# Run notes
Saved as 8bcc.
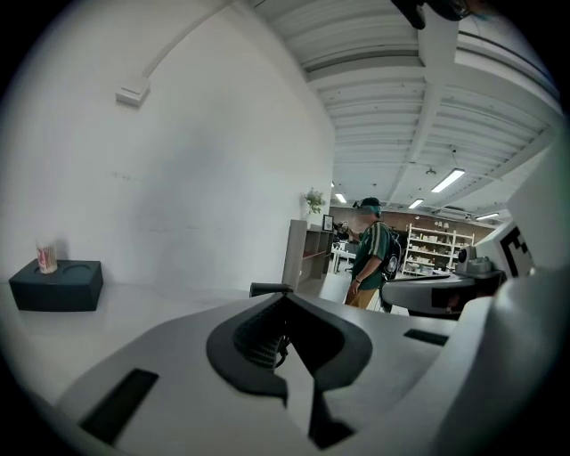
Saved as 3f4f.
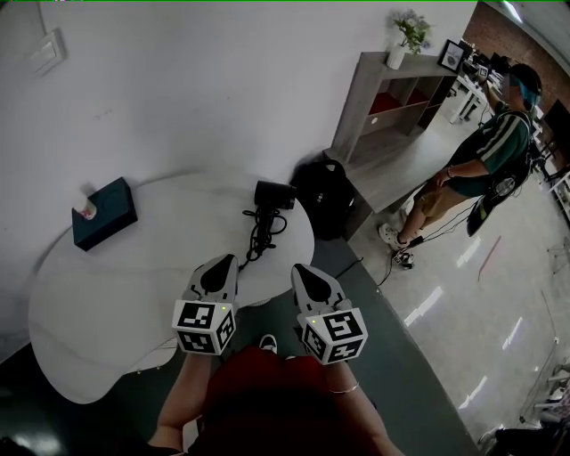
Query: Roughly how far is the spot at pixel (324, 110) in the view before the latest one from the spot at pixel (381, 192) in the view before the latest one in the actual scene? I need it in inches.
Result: 144.1
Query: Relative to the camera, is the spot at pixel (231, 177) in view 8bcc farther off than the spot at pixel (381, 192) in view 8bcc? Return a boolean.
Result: false
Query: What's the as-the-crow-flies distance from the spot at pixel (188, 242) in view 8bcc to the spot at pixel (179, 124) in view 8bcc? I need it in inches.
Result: 16.5
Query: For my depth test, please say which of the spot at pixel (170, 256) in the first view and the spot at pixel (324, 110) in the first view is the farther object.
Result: spot at pixel (324, 110) in the first view
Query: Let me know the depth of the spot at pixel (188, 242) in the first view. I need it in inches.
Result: 17.0
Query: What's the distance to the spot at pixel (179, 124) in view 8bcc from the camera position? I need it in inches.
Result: 12.8
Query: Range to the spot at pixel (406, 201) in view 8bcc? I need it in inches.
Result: 150.0
